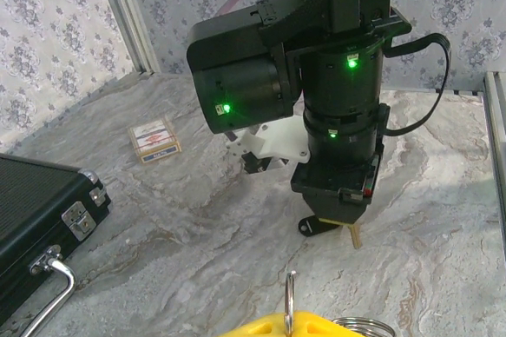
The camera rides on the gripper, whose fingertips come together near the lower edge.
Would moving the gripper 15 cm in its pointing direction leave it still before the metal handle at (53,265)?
Yes
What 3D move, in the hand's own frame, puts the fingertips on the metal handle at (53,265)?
23.1 cm left, 12.7 cm down, 20.5 cm forward
